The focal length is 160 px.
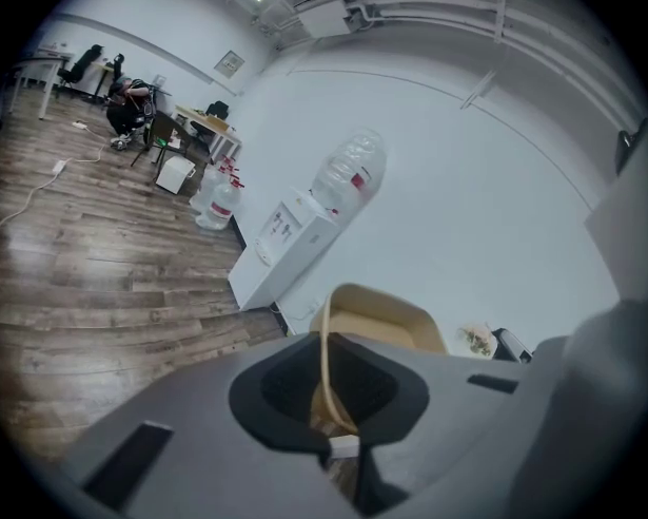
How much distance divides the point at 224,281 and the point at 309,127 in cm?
153.3

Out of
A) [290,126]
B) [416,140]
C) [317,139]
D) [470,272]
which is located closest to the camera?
[470,272]

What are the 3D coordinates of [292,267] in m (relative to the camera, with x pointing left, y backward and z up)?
(0.195, -0.963, -0.049)

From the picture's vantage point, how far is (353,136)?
2.265 ft

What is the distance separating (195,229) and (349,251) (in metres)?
1.329

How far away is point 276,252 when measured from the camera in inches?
33.34

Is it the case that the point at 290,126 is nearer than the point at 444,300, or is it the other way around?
the point at 444,300

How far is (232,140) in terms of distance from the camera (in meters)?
1.670

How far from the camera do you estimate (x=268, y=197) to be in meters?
1.361

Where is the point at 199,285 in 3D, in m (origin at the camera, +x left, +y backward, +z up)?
(0.823, -0.882, -0.171)

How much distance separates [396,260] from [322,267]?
461 mm

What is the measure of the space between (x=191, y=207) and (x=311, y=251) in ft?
4.603

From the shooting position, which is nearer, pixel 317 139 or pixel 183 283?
pixel 183 283

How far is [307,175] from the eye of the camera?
3.825 ft

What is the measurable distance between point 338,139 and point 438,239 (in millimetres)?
1019

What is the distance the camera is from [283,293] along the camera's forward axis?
3.852 feet

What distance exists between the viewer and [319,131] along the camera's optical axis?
115.4 centimetres

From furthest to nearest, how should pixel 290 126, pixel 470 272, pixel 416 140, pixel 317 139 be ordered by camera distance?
pixel 290 126 → pixel 317 139 → pixel 416 140 → pixel 470 272

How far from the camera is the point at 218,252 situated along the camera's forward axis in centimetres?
121.4

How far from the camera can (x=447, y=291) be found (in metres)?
0.684

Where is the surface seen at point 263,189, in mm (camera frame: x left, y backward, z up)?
(582, -1405, 682)

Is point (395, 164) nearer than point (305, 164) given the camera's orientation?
Yes

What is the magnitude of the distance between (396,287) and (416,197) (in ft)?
1.703
